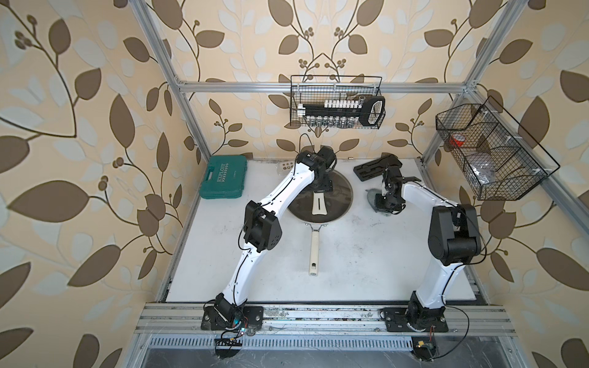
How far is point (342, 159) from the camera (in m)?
1.232
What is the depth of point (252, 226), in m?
0.605
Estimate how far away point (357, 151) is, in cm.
122.5
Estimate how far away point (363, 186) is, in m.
1.129
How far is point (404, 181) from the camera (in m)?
0.709
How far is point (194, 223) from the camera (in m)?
0.994
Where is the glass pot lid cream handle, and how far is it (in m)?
(315, 207), 0.870 m
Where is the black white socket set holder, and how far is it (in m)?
(333, 113), 0.872 m
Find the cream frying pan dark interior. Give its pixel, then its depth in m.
(315, 223), 0.910 m
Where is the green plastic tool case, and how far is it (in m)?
(226, 175), 1.092 m
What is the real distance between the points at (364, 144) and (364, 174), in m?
0.169
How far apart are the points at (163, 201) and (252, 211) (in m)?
0.511
